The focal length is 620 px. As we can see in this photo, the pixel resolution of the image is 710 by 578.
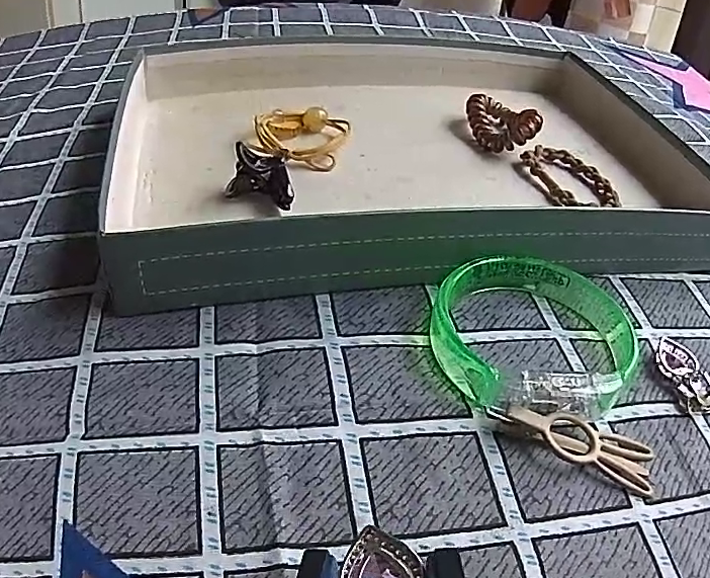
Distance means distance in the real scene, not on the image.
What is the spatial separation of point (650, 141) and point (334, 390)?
258 millimetres

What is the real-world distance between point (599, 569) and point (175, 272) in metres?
0.166

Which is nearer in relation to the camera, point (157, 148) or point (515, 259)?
point (515, 259)

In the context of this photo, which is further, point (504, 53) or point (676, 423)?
point (504, 53)

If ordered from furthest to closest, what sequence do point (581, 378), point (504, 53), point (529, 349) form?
1. point (504, 53)
2. point (529, 349)
3. point (581, 378)

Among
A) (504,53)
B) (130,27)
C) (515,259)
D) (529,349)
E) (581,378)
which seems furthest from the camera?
(130,27)

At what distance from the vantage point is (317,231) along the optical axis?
21.3 centimetres

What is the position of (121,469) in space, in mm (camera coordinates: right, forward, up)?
(-68, 167, -50)

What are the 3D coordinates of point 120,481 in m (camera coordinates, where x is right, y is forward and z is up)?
(-0.068, 0.164, -0.053)

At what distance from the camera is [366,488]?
0.559ft

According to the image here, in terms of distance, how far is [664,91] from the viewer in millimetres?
493

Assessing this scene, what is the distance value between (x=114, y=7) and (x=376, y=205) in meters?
1.420

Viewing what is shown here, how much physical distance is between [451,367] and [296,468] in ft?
0.200

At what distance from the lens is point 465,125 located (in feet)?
1.163

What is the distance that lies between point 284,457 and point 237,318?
63 mm

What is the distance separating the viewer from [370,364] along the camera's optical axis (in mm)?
206

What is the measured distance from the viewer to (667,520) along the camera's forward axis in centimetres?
16.7

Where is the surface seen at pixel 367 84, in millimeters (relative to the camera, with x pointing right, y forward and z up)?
(7, 392, 134)

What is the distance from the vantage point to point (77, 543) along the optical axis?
5.86 inches

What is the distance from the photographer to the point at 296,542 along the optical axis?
0.511 feet

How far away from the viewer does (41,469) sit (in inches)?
6.46

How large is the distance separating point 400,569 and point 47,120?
0.353 metres

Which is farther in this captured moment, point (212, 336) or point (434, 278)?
point (434, 278)
